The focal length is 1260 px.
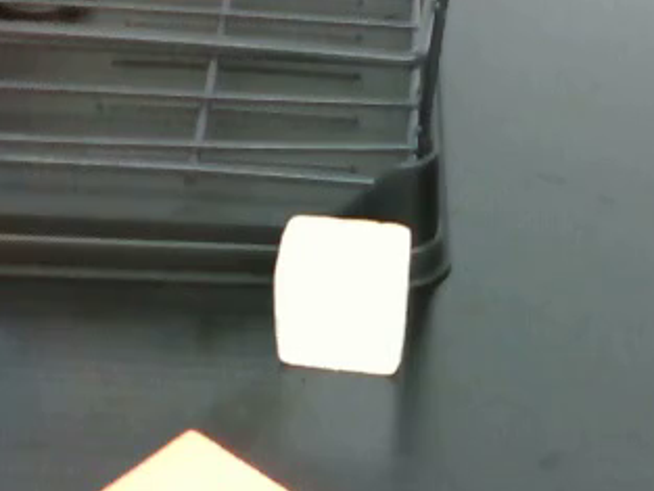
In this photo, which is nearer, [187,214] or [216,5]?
[187,214]

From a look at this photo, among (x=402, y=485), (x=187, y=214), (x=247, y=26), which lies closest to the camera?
(x=402, y=485)

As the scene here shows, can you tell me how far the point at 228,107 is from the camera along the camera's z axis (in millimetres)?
447

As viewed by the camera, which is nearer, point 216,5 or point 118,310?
point 118,310

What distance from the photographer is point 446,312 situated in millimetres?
382

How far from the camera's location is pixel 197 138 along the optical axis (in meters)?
0.421

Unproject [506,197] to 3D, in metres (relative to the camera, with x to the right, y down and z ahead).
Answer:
(0.061, -0.017, 0.429)

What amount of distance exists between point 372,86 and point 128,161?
0.106m

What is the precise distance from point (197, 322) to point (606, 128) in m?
0.180

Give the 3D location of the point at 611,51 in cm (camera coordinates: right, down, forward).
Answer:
(11.4, -7.8, 50.9)

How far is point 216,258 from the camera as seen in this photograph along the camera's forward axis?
39.2cm

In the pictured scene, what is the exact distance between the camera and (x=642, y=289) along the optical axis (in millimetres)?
392

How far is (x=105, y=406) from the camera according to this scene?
34.6cm

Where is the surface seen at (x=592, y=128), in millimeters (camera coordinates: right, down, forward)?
(97, -43, 465)

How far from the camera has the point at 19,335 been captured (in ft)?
1.204

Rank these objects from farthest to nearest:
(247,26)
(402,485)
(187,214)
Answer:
(247,26) → (187,214) → (402,485)

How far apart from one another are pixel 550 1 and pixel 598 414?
0.243 metres

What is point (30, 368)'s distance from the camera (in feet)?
1.170

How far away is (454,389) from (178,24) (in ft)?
0.711

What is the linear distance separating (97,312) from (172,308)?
0.070 ft

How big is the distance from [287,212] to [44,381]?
9.4 cm

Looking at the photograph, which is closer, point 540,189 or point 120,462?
point 120,462

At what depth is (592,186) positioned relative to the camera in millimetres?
434
